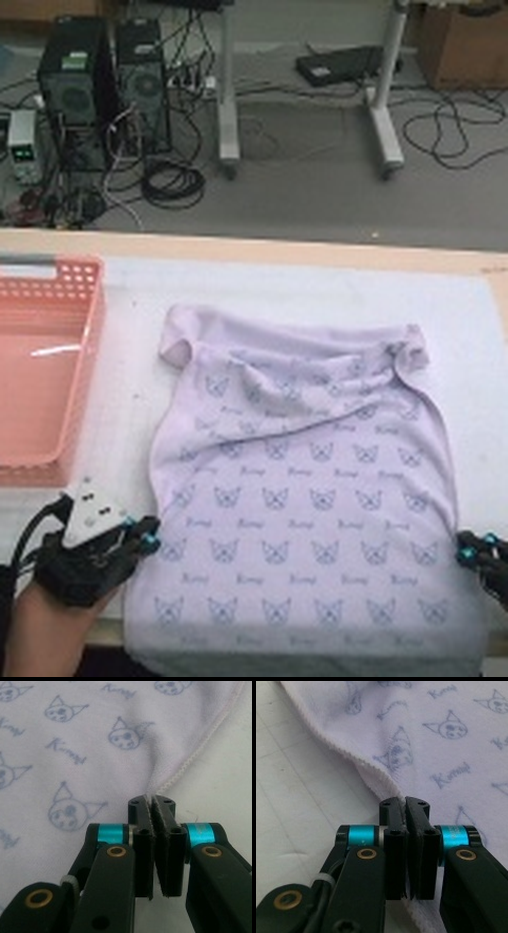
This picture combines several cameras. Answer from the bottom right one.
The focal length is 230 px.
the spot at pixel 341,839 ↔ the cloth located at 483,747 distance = 10.7 cm
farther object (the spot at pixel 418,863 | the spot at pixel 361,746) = The spot at pixel 361,746
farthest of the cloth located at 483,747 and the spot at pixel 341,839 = The cloth located at 483,747
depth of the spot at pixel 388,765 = 12.1 cm
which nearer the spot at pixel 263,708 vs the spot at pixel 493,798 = The spot at pixel 493,798
